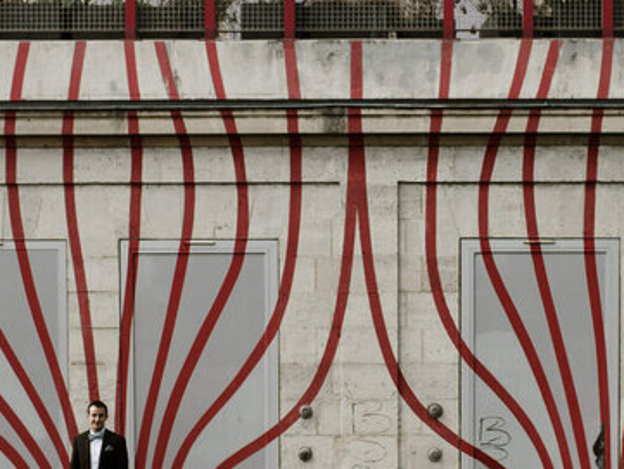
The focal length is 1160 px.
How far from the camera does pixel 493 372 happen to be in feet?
35.4

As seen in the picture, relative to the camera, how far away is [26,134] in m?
10.8

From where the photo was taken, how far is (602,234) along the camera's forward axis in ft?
35.1

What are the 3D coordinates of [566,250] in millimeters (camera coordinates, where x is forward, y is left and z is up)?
(10739, -2382, -147)

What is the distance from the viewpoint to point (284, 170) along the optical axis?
35.4ft

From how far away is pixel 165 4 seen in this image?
11186mm

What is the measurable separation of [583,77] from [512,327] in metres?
2.43

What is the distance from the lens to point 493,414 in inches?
424

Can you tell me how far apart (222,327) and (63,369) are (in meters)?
1.54

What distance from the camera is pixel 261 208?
35.6 ft

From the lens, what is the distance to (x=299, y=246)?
10834mm

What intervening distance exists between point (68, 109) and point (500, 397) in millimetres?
4825

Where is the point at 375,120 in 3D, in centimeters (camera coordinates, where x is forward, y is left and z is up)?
(1061, -59, 105)

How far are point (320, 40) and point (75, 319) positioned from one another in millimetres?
3469

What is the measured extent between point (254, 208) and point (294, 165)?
552 mm

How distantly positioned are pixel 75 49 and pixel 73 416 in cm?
343

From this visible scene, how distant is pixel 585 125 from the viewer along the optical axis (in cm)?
1054

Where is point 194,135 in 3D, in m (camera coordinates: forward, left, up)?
(10.79, 1.09, 0.91)
